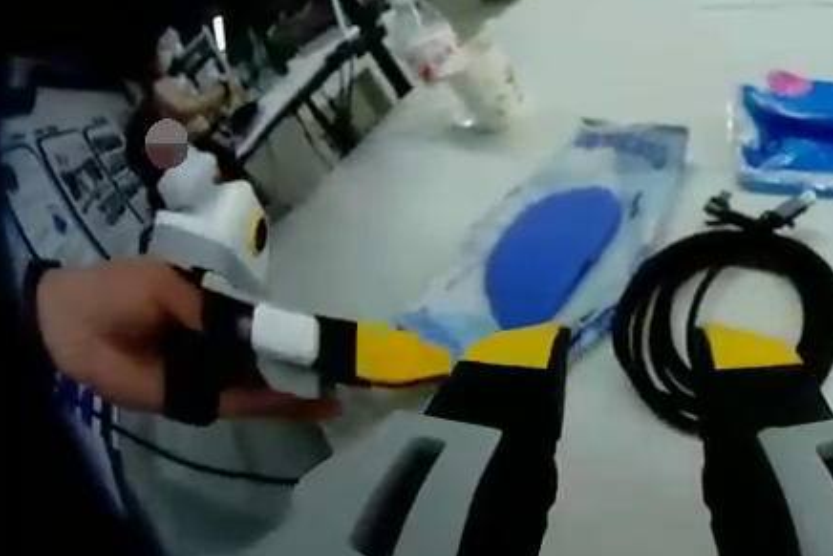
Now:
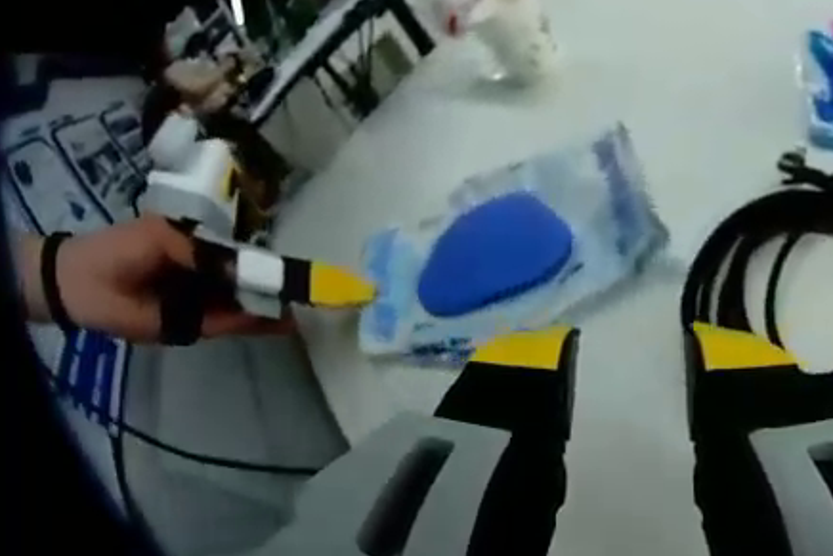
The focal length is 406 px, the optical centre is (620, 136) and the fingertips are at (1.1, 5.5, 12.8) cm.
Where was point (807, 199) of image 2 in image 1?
[729, 238]
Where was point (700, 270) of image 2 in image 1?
[629, 305]
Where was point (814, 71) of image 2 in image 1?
[745, 122]
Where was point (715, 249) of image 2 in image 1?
[644, 285]
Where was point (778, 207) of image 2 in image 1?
[701, 246]
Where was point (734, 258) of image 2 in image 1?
[661, 292]
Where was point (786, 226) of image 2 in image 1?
[709, 262]
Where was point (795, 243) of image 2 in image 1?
[715, 277]
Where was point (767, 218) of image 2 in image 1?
[691, 256]
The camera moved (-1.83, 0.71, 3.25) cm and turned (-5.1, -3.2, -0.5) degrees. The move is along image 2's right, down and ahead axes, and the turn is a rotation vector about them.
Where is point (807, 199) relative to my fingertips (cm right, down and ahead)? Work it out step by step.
In image 1: (729, 238)
Lens distortion: too large to triangulate
Depth ≈ 17.3 cm
Right of the camera ≈ 8.7 cm
Down from the camera ≈ 3.0 cm
From the fingertips = (right, down, depth) - fingertips = (8.7, 3.0, 17.3) - (1.1, 5.5, 12.8) = (7.6, -2.5, 4.5) cm
Between the fingers? no
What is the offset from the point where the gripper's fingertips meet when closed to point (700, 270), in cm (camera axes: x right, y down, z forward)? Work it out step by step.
In image 1: (629, 305)
Lens distortion: small
With the camera's turn undone = (629, 305) rotated by (5.1, 3.2, 0.5) degrees = (650, 265)
Shift in x = 650 - 700 = -50 px
Pixels from centre = 650 - 620 = 30 px
Depth = (focal length · move right - pixels from centre · move ahead) / shift = (406 · (-1.83) - 30 · 3.25) / (-50) = (-742.98 - 97.5) / (-50) = -840.48 / (-50) = 16.8 cm
Right of the camera ≈ 3.5 cm
Down from the camera ≈ 5.9 cm
From the fingertips = (right, down, depth) - fingertips = (3.5, 5.9, 16.8) - (1.1, 5.5, 12.8) = (2.4, 0.4, 4.0) cm
Between the fingers? no
